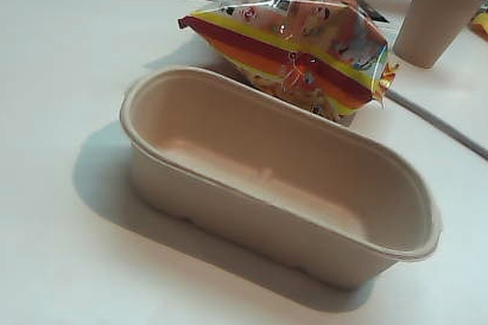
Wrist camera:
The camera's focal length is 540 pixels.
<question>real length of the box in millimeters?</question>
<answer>176 mm.</answer>
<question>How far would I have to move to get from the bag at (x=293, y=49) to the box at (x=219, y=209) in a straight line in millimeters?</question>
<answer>181 mm.</answer>
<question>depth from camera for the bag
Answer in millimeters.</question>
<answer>414 mm.</answer>
